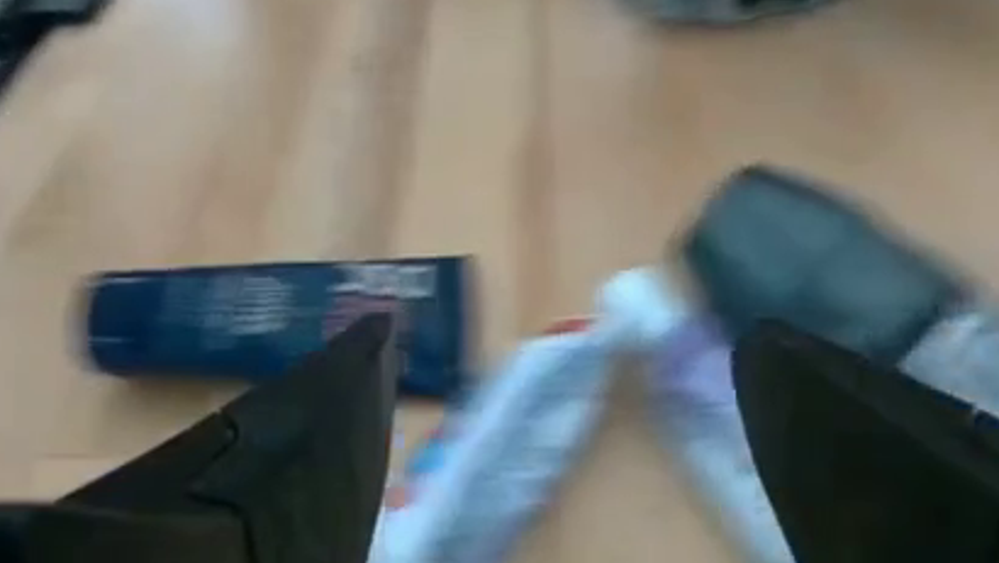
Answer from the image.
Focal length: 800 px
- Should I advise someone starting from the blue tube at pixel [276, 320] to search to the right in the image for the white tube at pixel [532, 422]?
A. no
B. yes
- B
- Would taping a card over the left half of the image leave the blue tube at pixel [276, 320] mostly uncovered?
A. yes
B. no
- B
